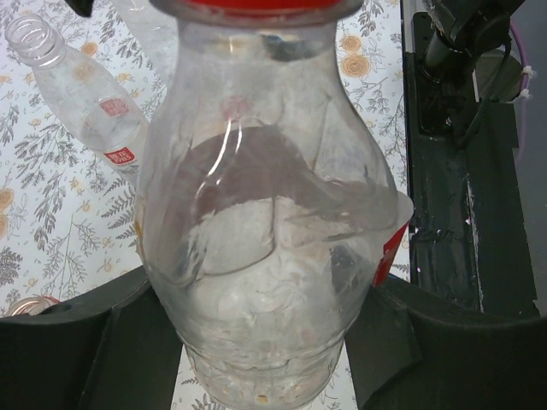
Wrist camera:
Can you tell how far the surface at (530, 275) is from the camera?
approximately 351 mm
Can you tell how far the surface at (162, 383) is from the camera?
approximately 105 mm
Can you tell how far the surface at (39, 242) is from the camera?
approximately 419 mm
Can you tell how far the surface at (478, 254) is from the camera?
approximately 362 mm
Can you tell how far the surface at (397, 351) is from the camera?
approximately 76 mm
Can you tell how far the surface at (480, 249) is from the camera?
approximately 365 mm
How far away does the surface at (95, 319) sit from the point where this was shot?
approximately 66 mm
